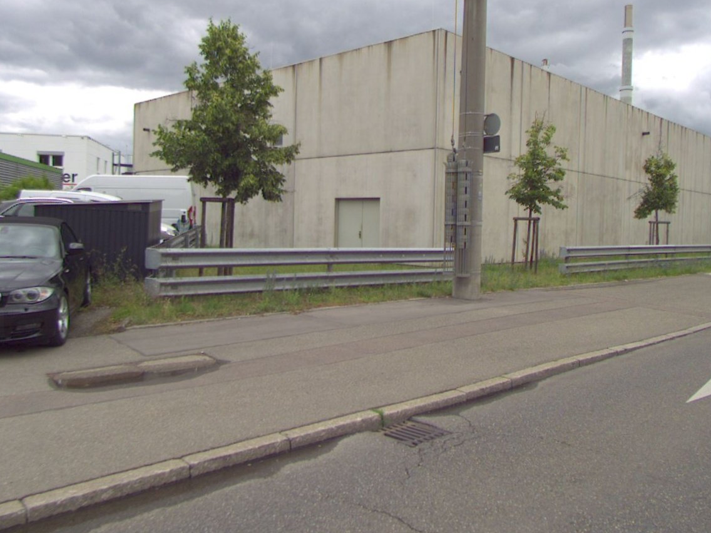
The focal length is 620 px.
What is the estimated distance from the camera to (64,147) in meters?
46.6

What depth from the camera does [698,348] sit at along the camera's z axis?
859 centimetres

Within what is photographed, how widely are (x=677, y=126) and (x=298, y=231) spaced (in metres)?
24.8

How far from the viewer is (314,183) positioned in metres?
23.5

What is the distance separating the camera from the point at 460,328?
349 inches

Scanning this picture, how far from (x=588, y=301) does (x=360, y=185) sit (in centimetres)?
1108

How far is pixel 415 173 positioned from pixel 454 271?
29.6 feet

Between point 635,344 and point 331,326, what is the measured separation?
4.17 meters

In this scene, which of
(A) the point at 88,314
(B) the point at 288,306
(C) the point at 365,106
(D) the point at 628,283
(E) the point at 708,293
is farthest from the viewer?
(C) the point at 365,106

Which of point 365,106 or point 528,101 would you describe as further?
point 528,101

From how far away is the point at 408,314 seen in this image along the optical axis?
387 inches

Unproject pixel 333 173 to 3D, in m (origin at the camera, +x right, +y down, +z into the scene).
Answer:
(-0.80, -3.31, 22.81)

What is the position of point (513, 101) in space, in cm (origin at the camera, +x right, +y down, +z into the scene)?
(576, -583, 2273)

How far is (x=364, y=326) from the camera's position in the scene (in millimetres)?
8773

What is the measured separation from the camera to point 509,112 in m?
22.6

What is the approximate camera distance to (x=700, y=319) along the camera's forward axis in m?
11.1

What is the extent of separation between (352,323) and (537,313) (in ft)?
11.4

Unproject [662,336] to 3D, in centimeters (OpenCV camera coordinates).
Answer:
(448, 98, 937)

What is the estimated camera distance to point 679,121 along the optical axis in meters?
36.5

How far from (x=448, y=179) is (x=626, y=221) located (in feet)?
74.7

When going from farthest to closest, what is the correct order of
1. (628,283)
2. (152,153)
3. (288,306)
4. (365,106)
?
(365,106)
(628,283)
(152,153)
(288,306)

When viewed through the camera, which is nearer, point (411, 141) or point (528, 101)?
point (411, 141)

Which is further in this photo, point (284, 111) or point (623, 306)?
point (284, 111)
